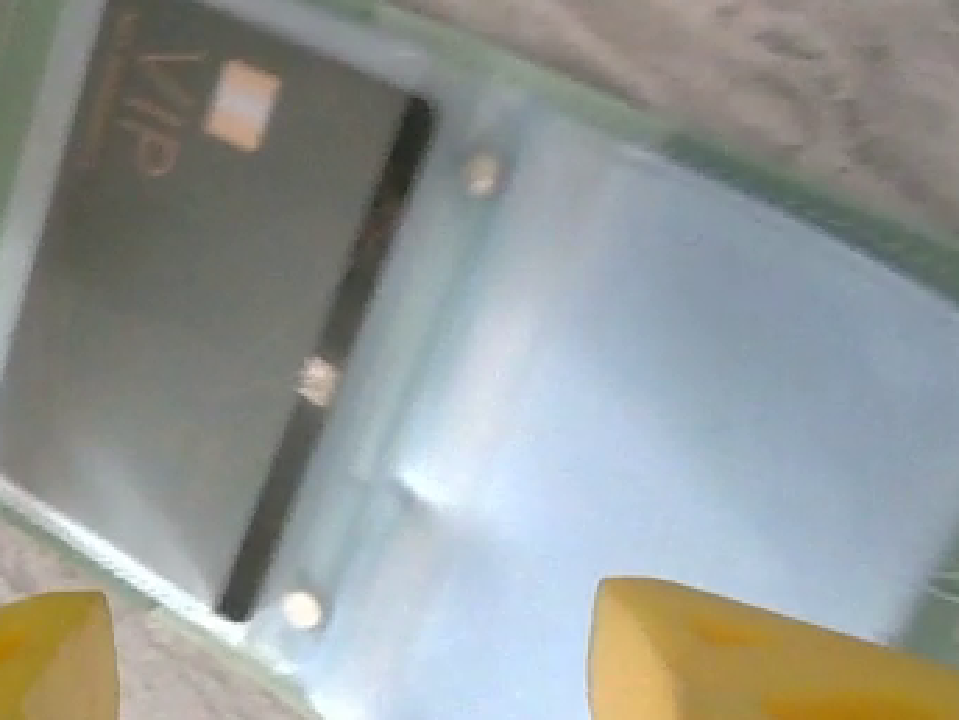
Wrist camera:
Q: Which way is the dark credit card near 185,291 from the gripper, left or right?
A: Left.
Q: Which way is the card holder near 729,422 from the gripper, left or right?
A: Right.
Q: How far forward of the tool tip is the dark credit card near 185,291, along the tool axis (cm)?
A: 7.2cm.
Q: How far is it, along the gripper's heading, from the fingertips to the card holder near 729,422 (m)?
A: 0.045m.
